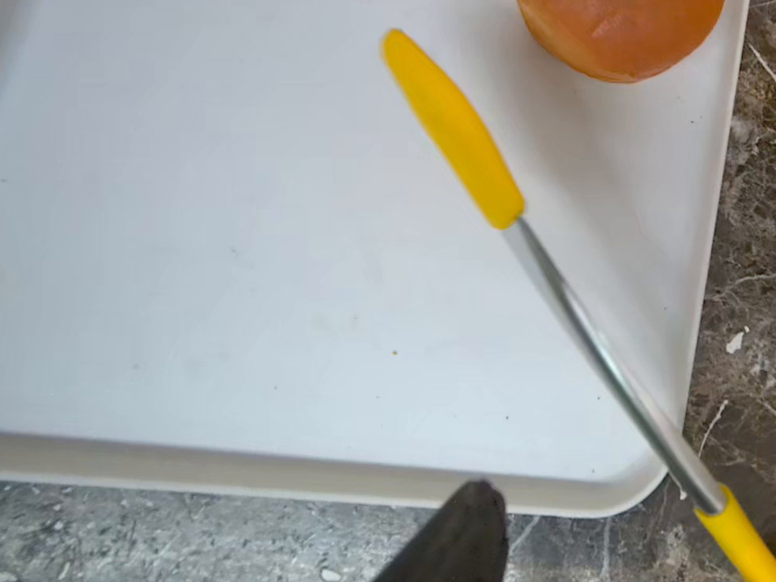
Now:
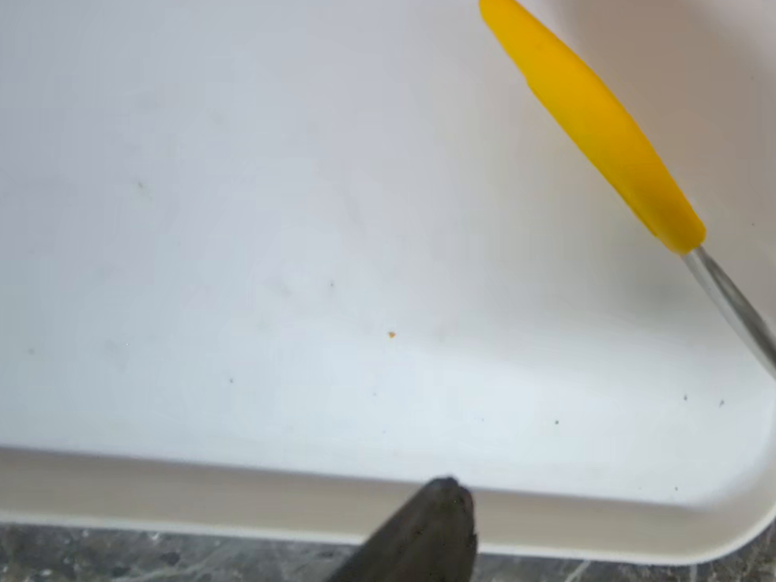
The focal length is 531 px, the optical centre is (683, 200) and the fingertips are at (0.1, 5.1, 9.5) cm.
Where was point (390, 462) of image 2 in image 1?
[384, 447]
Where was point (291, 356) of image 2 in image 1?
[322, 368]
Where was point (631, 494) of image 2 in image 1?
[560, 473]
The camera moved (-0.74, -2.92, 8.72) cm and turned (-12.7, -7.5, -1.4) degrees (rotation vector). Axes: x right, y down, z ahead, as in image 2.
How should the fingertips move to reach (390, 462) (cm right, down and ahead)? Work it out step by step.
Same point in image 1: (384, 447)
Lens distortion: small
Corrected for the turn = (384, 447) rotated by (12.7, 7.5, 1.4) degrees = (483, 300)
Disparity in y = 300 − 462 = -162 px
Pixels from centre = 300 − 200 = 100 px
Depth = (focal length × move down − pixels from centre × move ahead) / disparity = (531 × (-2.92) − 100 × 8.72) / (-162) = (-1550.52 − 872) / (-162) = -2422.52 / (-162) = 15.0 cm
Right of the camera ≈ -8.3 cm
Down from the camera ≈ 6.9 cm
Offset = (right, down, depth) − fingertips = (-8.3, 6.9, 15.0) − (0.1, 5.1, 9.5) = (-8.4, 1.8, 5.5) cm
Between the fingers? no
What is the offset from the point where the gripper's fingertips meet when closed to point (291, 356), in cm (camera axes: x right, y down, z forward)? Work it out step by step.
Same point in image 1: (322, 368)
Lens distortion: small
Corrected for the turn = (322, 368) rotated by (12.7, 7.5, 1.4) degrees = (425, 231)
Disparity in x = 425 − 291 = 134 px
Pixels from centre = 425 − 683 = -258 px
Depth = (focal length × move right − pixels from centre × move ahead) / disparity = (531 × (-0.74) − (-258) × 8.72) / 134 = (-392.94 − (-2249.76)) / 134 = 1856.82 / 134 = 13.9 cm
Right of the camera ≈ -10.3 cm
Down from the camera ≈ 3.8 cm
Offset = (right, down, depth) − fingertips = (-10.3, 3.8, 13.9) − (0.1, 5.1, 9.5) = (-10.4, -1.3, 4.4) cm
Between the fingers? no
